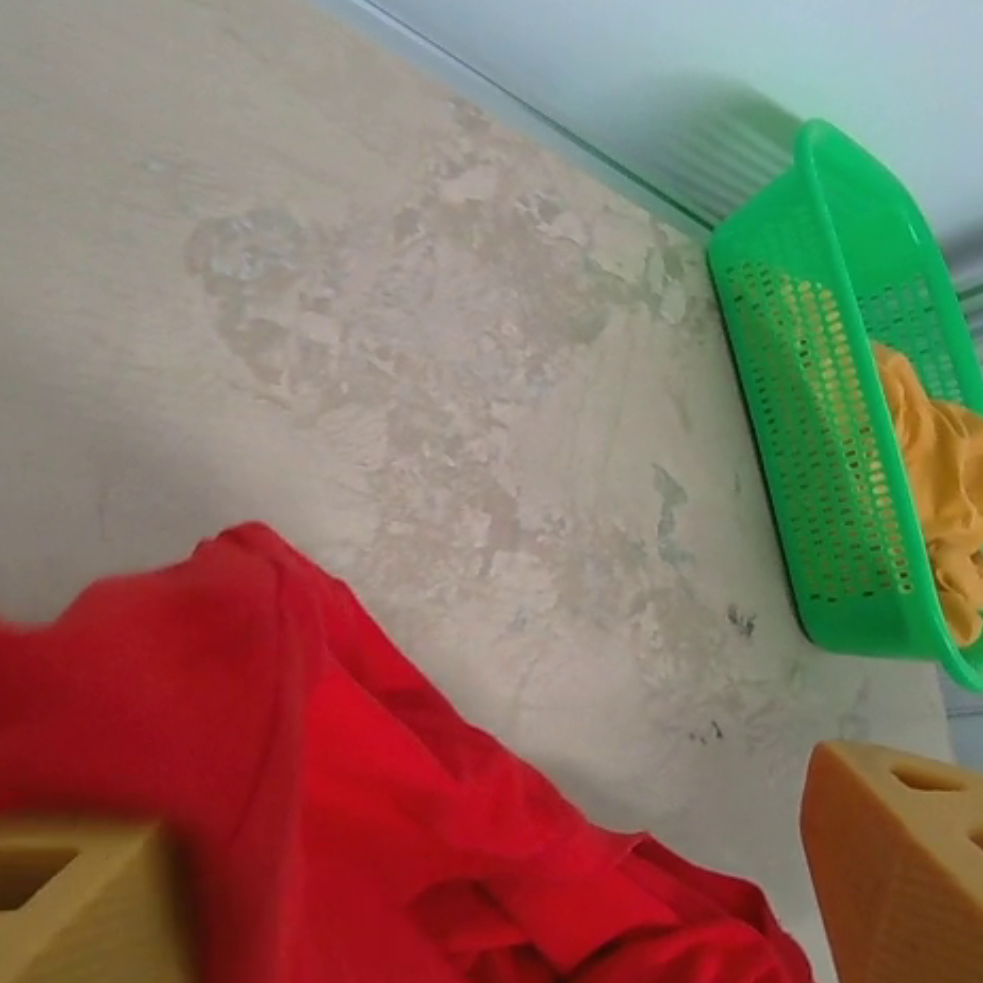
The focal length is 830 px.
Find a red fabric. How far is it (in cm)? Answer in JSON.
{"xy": [377, 852], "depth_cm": 23.9}
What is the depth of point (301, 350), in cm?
31.2
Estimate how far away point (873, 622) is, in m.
0.495
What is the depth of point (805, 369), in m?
0.520
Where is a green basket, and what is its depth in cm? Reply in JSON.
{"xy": [826, 267], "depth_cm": 49.6}
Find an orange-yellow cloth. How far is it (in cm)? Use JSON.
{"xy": [958, 454], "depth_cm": 59.8}
